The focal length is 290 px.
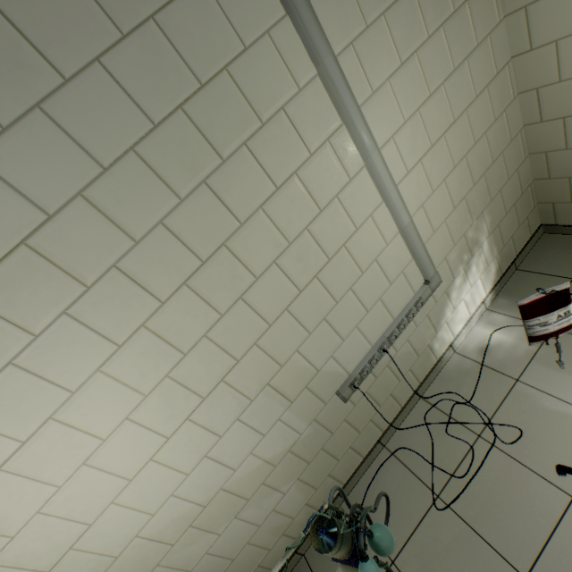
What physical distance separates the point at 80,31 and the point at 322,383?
6.39ft

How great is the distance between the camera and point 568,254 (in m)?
2.46

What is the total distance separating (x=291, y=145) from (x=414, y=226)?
97cm

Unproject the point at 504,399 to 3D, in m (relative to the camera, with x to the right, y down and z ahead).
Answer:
(1.58, 0.82, 2.06)

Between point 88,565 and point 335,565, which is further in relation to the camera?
point 335,565

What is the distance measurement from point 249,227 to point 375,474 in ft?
6.97

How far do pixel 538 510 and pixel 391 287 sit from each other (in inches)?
58.9

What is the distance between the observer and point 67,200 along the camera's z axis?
3.35 ft

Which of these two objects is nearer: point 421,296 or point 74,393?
point 74,393

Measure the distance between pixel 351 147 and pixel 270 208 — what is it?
0.57 m

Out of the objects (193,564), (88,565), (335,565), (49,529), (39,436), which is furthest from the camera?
(335,565)

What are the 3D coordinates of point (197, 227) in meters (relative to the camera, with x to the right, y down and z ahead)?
(-0.39, -0.26, 1.25)

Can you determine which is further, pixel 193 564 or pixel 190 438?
pixel 193 564

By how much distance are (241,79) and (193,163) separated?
1.33 feet

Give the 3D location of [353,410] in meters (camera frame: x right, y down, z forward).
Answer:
(0.49, 0.90, 2.06)

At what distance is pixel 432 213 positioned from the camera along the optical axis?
6.40ft

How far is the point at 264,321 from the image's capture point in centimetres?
153

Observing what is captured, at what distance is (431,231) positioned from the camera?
199cm

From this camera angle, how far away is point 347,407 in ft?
6.64

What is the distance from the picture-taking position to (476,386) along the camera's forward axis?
2.22 meters

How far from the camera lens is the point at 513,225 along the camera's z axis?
8.15 feet

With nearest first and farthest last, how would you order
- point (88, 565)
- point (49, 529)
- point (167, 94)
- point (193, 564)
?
point (167, 94), point (49, 529), point (88, 565), point (193, 564)

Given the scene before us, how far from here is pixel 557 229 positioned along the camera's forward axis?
2.61 metres
